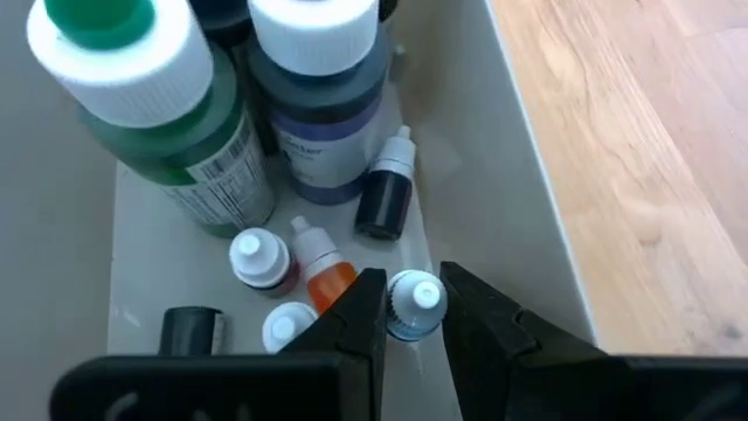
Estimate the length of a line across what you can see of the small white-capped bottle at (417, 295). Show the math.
Actual size ≈ 1.6 cm
Opposite edges: (417, 270), (417, 340)
Size in pixels = 340 − 270 = 70 px
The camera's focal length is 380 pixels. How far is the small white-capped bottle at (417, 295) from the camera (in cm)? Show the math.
Depth = focal length × actual size ÷ size in pixels = 380 × 1.6 ÷ 70 = 8.7 cm
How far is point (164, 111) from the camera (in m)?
0.078
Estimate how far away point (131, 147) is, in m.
0.084
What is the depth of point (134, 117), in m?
0.077
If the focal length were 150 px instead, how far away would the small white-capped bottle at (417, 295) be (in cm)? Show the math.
Depth = focal length × actual size ÷ size in pixels = 150 × 1.6 ÷ 70 = 3.4 cm
